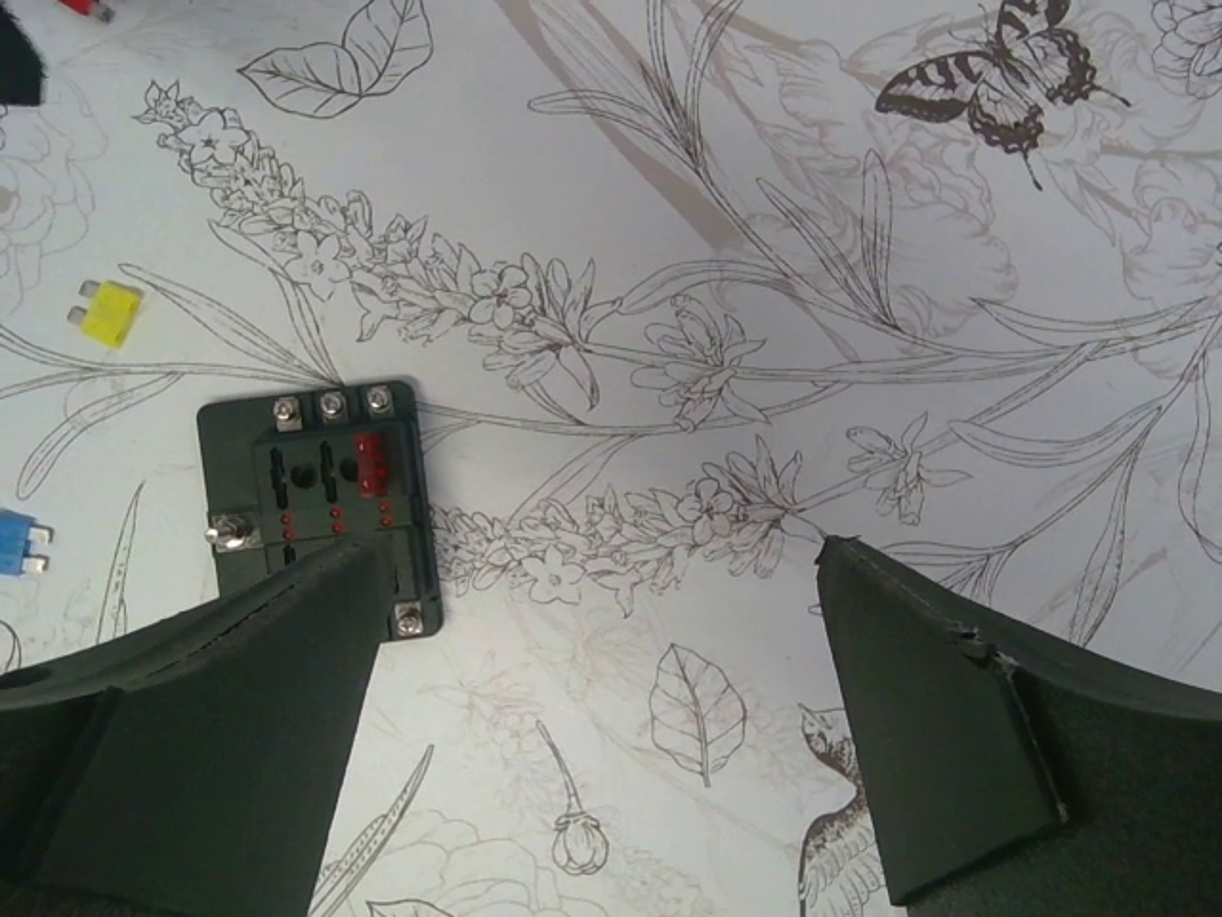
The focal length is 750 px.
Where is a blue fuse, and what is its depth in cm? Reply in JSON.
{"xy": [23, 535], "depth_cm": 24.4}
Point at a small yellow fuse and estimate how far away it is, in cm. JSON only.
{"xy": [107, 316], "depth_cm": 24.4}
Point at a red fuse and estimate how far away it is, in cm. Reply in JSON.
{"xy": [371, 447], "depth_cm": 22.7}
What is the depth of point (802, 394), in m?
0.260
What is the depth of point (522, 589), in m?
0.254
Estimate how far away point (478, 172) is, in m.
0.253
